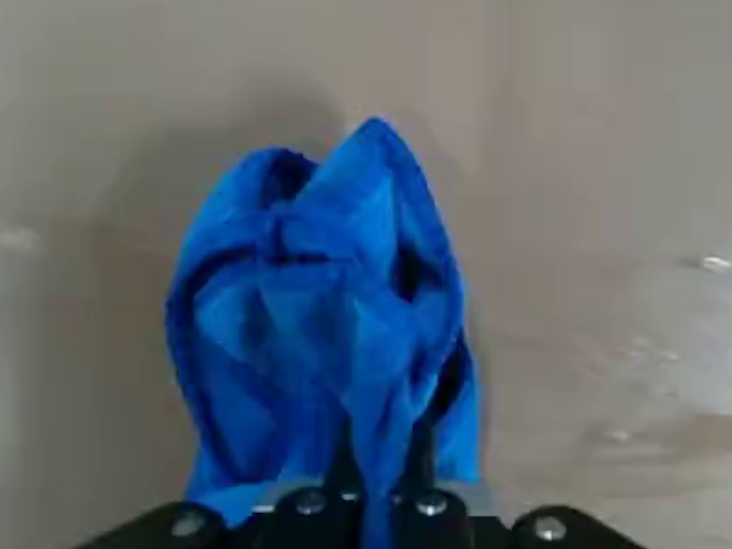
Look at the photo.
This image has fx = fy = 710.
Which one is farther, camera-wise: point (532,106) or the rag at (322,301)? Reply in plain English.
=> When point (532,106) and the rag at (322,301) are compared by camera distance, the farther is point (532,106).
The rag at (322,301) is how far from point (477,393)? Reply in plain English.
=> The actual distance between point (477,393) and the rag at (322,301) is close to 2.5 inches.
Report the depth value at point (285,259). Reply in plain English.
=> As far as I can tell, point (285,259) is 5.7 inches from the camera.
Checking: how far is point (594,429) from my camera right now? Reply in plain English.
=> Seen from the camera, point (594,429) lies at a depth of 7.4 inches.
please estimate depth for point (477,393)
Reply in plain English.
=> The distance between the lens and point (477,393) is 7.3 inches.
